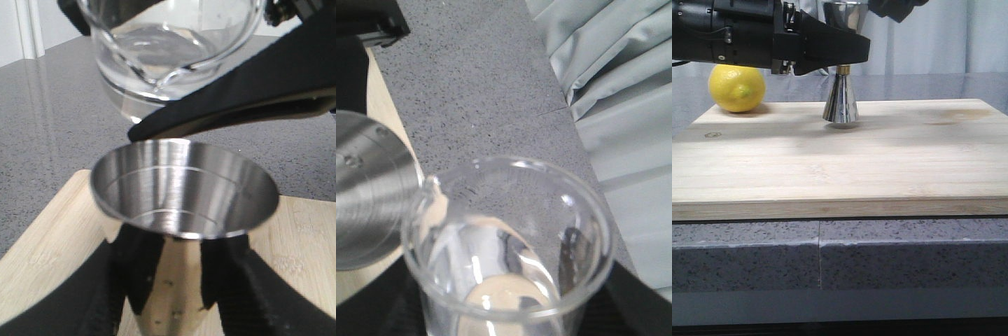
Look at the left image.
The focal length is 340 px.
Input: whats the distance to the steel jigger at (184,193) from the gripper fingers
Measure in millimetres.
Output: Around 22 mm to the steel jigger at (184,193).
